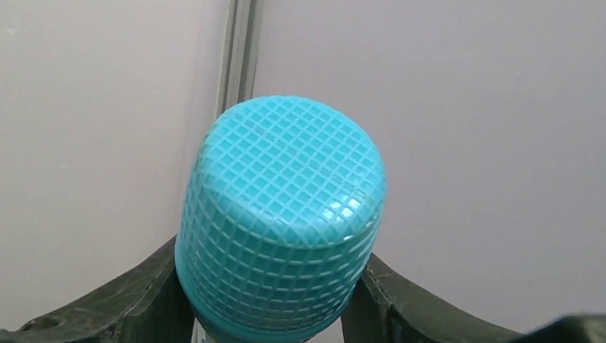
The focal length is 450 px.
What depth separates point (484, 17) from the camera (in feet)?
1.070

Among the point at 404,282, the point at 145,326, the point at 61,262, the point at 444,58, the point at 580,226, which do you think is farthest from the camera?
the point at 61,262

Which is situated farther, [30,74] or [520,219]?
[30,74]

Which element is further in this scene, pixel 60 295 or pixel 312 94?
pixel 60 295

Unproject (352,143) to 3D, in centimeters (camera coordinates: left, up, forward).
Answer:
(-1.0, 0.6, 9.4)

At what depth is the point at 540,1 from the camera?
11.71 inches

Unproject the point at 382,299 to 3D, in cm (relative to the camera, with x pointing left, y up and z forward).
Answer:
(-1.6, -2.6, 9.0)

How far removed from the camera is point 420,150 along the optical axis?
378mm

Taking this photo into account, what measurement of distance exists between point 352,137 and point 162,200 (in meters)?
0.523

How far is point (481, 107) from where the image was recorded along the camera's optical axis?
1.097 feet

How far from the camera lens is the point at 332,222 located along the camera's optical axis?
3.25 inches

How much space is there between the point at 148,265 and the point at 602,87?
0.282m

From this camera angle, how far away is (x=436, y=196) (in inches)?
14.52

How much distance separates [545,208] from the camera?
30.5 cm

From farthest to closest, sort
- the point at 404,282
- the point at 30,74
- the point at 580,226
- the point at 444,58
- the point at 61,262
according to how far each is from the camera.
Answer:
the point at 61,262
the point at 30,74
the point at 444,58
the point at 580,226
the point at 404,282

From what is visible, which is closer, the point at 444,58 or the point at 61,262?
the point at 444,58

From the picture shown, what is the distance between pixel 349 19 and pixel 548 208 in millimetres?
237

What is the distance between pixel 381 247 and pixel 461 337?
357 millimetres

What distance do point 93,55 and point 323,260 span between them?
1.533ft

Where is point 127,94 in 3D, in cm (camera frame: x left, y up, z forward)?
(20.1, 8.7, 50.4)

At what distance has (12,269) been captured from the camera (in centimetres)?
48.5

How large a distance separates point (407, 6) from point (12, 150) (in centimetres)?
40.8

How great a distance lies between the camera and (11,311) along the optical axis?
49.9cm
